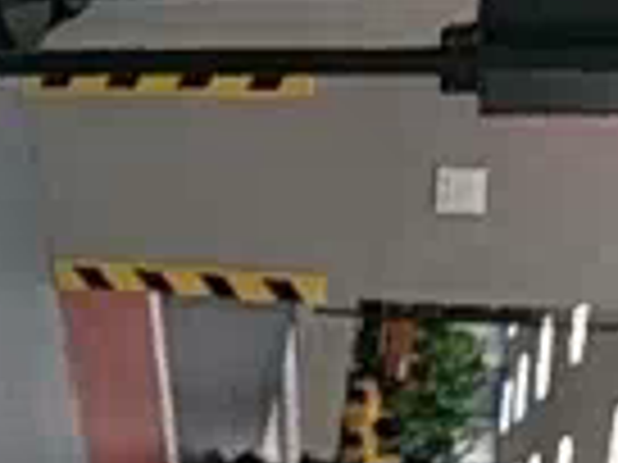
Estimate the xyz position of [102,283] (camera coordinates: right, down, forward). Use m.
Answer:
(-0.601, 0.149, 2.831)

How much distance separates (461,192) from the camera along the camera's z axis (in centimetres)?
257.8

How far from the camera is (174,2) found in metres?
2.866

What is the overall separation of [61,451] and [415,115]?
4.959 feet

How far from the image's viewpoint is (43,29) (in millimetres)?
2675

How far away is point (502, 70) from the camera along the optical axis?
163.8 cm

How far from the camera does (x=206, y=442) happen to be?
4981mm

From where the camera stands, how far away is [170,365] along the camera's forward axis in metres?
4.183

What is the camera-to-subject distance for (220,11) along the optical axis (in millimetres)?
2777

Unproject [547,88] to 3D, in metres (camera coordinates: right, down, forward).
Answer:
(0.416, -0.254, 1.748)

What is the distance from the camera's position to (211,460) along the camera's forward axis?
200.14 inches

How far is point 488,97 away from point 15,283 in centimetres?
143.5

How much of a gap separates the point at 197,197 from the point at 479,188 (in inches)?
29.37

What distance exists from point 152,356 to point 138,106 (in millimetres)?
1592

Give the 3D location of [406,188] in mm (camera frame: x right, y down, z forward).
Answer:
(250, -116, 2591)

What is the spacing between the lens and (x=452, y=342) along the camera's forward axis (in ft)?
26.020

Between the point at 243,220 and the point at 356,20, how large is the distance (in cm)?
63.9
